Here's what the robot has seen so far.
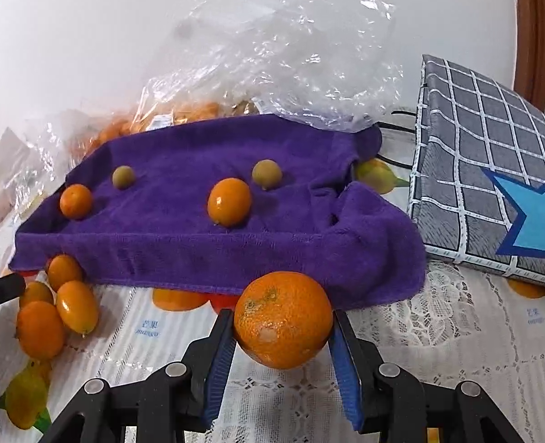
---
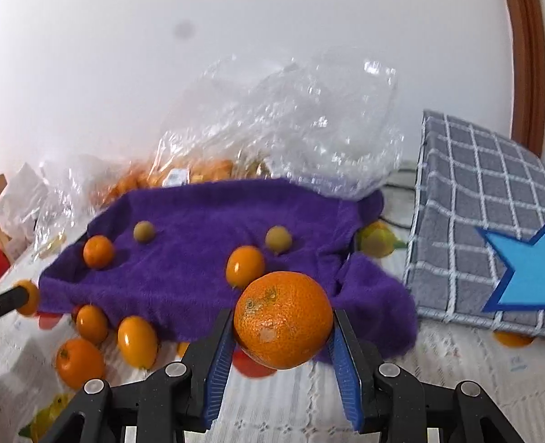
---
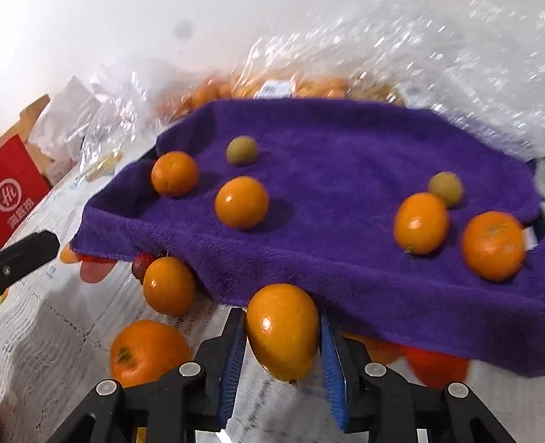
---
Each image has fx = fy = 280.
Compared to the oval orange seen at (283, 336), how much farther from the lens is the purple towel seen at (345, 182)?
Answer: 4.5 inches
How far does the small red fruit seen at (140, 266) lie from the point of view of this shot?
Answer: 6.3 inches
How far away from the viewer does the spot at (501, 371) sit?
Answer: 3.6 inches
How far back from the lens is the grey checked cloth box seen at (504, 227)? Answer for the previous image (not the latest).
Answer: 8.3 inches
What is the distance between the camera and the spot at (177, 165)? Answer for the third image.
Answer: 8.5 inches
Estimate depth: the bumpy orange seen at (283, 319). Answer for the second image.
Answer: 3.8 inches
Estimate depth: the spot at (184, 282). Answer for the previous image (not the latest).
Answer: 9.8 inches
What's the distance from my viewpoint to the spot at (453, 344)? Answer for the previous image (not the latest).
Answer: 5.9 inches
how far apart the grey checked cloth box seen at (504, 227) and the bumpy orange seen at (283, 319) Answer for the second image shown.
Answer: 10.2 inches
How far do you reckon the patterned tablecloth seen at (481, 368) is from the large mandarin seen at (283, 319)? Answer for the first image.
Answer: 4.4 inches
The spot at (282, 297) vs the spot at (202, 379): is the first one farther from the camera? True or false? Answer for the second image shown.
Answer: true
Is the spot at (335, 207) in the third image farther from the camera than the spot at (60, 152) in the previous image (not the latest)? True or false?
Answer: false
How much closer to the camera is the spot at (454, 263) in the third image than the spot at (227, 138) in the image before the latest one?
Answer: 12.3 inches
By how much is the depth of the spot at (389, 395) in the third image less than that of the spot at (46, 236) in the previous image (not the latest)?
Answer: 12.0 inches
